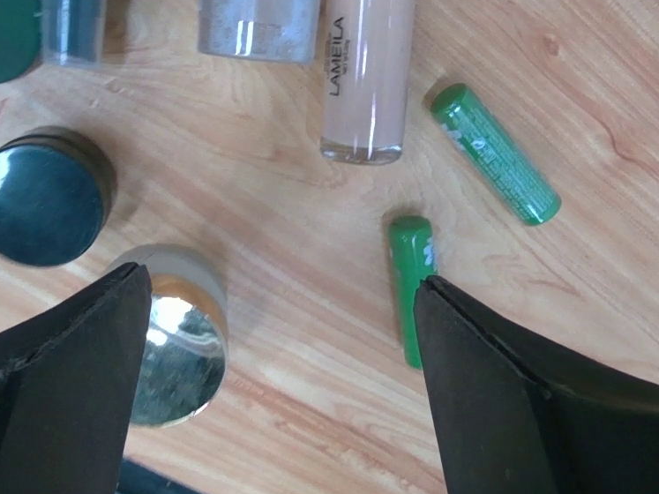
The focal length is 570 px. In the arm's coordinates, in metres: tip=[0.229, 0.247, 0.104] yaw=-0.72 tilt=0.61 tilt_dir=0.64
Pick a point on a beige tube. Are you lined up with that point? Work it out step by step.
Beige tube: at (369, 48)
Where the gripper would land, going straight down: (253, 198)
Gap right in the image ≈ 0.037 m
Gap up in the image ≈ 0.059 m
Image right, in the arm's axes = (cos(yaw), sin(yaw)) = (cos(-0.72), sin(-0.72)) = (0.752, -0.659)
Image up, in the arm's axes = (-sin(yaw), cos(yaw)) = (0.659, 0.752)
Move = gap right × image right + gap up × image up = 0.037 × (0.752, -0.659) + 0.059 × (0.659, 0.752) = (0.067, 0.020) m
Goal = tip + move = (0.229, 0.247) + (0.067, 0.020) = (0.296, 0.267) m
Distance to move = √(0.067² + 0.020²) = 0.070 m
Lined up (within 0.02 m)? 0.070 ≥ 0.02, so no
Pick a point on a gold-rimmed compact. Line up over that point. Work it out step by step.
Gold-rimmed compact: at (178, 340)
Where the gripper would land, going straight down: (253, 198)
Gap right in the image ≈ -0.032 m
Gap up in the image ≈ -0.040 m
Image right, in the arm's axes = (cos(yaw), sin(yaw)) = (cos(-0.72), sin(-0.72)) = (0.752, -0.659)
Image up, in the arm's axes = (-sin(yaw), cos(yaw)) = (0.659, 0.752)
Move = gap right × image right + gap up × image up = -0.032 × (0.752, -0.659) + (-0.040) × (0.659, 0.752) = (-0.050, -0.009) m
Goal = tip + move = (0.229, 0.247) + (-0.050, -0.009) = (0.179, 0.238) m
Distance to move = √((-0.050)² + (-0.009)²) = 0.051 m
Lined up already (within 0.02 m)? 0.051 ≥ 0.02, so no
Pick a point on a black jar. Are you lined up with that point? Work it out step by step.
Black jar: at (43, 198)
Where the gripper would land, going straight down: (253, 198)
Gap right in the image ≈ -0.074 m
Gap up in the image ≈ 0.012 m
Image right, in the arm's axes = (cos(yaw), sin(yaw)) = (cos(-0.72), sin(-0.72)) = (0.752, -0.659)
Image up, in the arm's axes = (-sin(yaw), cos(yaw)) = (0.659, 0.752)
Move = gap right × image right + gap up × image up = -0.074 × (0.752, -0.659) + 0.012 × (0.659, 0.752) = (-0.048, 0.058) m
Goal = tip + move = (0.229, 0.247) + (-0.048, 0.058) = (0.181, 0.305) m
Distance to move = √((-0.048)² + 0.058²) = 0.075 m
Lined up (within 0.02 m)? 0.075 ≥ 0.02, so no
